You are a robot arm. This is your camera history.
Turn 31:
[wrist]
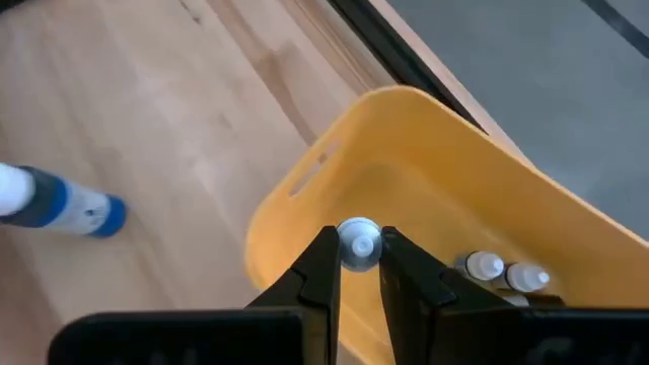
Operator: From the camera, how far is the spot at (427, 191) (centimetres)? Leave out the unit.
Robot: 25.2
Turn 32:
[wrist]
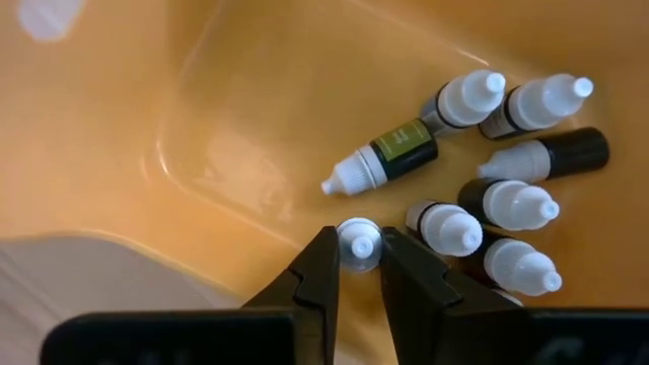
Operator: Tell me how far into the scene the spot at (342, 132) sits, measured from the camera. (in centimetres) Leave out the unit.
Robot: 14.6
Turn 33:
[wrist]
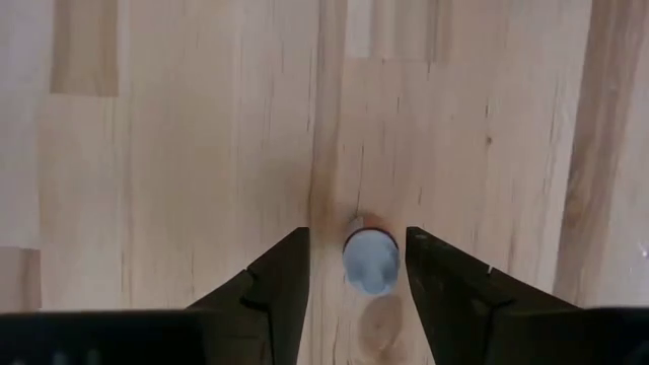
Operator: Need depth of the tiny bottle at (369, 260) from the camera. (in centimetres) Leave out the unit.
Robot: 9.6
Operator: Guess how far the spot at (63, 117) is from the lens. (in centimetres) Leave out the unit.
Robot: 14.0
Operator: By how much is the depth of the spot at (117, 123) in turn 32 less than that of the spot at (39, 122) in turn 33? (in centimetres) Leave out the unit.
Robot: 2.1
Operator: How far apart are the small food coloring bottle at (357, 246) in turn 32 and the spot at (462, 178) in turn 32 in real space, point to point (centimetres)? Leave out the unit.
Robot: 7.4
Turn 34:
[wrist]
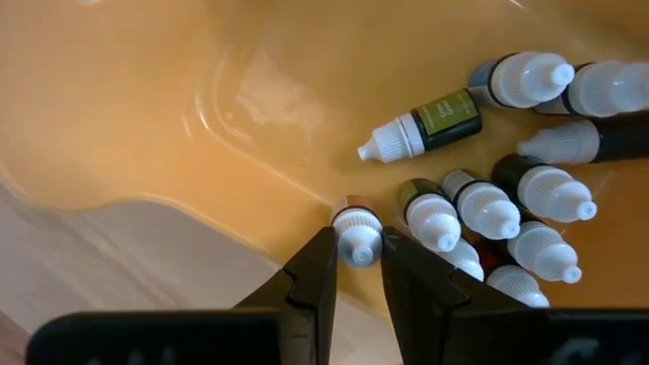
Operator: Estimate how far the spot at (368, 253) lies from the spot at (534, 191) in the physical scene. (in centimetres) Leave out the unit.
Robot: 6.5
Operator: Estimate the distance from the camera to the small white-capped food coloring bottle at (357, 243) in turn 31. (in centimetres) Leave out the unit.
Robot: 9.7
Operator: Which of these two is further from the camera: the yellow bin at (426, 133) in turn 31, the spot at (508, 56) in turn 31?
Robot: spot at (508, 56) in turn 31
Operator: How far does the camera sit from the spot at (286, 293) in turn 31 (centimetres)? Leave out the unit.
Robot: 6.3
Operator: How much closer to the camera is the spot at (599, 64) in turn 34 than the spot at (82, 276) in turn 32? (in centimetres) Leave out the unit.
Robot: 4.2
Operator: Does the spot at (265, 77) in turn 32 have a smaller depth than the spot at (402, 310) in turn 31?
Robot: no
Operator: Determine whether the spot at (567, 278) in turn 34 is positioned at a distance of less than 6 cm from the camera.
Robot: no
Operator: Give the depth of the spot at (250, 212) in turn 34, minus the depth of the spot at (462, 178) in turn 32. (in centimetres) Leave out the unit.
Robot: -2.3
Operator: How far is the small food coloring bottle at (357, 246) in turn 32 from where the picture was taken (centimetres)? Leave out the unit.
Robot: 9.6
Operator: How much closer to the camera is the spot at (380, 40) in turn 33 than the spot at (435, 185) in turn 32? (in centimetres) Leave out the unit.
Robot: 2.1
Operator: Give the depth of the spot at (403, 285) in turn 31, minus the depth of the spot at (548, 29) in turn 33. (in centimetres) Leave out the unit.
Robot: -4.4
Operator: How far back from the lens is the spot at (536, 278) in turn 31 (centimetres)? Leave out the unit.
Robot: 19.5
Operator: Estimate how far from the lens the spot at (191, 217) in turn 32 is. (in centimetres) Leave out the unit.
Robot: 13.2
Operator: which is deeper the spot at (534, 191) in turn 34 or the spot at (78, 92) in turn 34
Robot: spot at (534, 191) in turn 34
